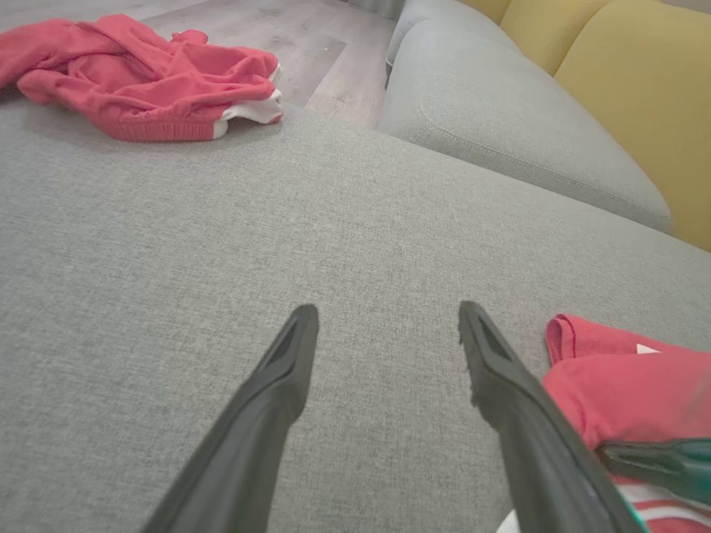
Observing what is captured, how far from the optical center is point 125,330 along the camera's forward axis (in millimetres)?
159

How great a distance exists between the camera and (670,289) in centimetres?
29.4

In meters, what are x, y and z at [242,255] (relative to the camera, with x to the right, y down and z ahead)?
(-0.061, -0.006, 0.202)

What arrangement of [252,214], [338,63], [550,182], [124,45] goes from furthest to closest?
[338,63]
[550,182]
[124,45]
[252,214]

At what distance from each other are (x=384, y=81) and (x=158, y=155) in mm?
1812

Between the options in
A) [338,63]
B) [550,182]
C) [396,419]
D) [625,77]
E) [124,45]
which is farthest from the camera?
[338,63]

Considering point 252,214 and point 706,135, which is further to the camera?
point 706,135

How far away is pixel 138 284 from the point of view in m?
0.176

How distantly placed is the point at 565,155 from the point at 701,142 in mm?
348

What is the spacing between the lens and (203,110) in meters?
0.264

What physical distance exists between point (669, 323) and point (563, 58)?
1580 millimetres

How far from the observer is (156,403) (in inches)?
5.62

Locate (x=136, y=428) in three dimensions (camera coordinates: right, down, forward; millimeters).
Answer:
(-81, 60, 136)

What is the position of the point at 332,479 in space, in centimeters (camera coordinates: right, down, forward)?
(-0.9, 8.3, 13.8)

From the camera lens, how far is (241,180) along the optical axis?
0.821 feet

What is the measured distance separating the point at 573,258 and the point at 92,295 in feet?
1.056

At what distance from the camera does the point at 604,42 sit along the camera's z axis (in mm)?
1135

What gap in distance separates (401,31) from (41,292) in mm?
1773

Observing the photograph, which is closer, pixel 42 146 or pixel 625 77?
pixel 42 146

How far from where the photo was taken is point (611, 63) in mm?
1064

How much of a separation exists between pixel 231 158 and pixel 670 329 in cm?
35.2

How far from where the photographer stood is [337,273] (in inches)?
8.22
